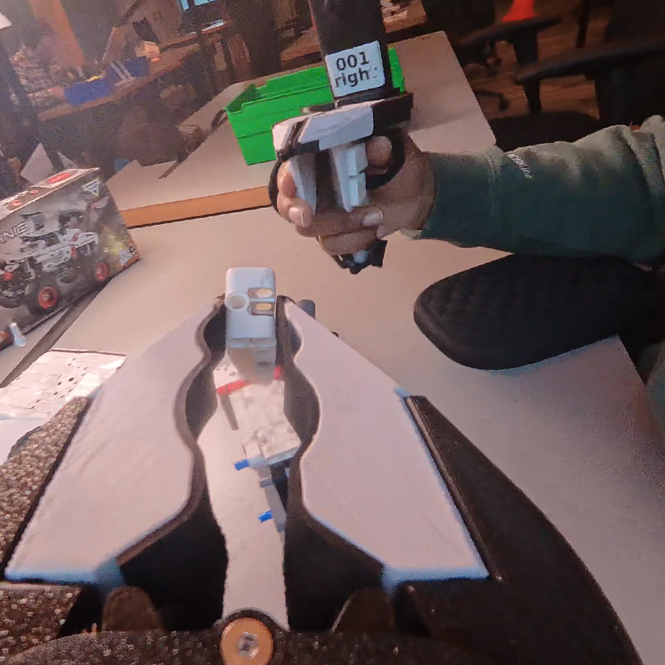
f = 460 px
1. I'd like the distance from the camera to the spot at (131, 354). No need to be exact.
It's 48 centimetres away.
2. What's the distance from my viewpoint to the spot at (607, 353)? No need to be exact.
That's 39 centimetres.
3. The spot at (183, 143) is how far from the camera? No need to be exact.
108 centimetres, roughly.
